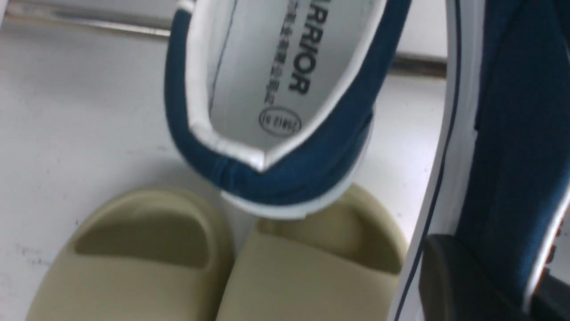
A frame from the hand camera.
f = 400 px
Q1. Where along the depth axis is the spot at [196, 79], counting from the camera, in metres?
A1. About 0.118 m.

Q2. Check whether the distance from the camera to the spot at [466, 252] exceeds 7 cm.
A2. Yes.

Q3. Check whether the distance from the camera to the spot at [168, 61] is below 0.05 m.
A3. No.

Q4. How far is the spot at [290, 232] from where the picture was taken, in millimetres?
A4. About 213 mm.

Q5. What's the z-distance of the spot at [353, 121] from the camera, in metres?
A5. About 0.116 m.

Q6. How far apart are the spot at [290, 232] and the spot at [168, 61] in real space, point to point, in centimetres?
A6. About 12.0 cm.

